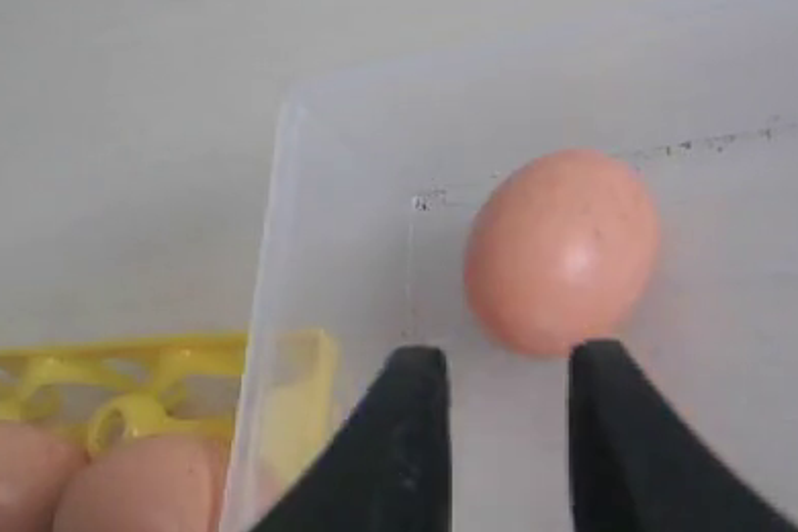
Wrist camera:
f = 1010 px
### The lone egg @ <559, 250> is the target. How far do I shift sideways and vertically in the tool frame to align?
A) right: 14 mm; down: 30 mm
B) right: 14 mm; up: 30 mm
A)

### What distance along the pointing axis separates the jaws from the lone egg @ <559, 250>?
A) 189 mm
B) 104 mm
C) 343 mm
B)

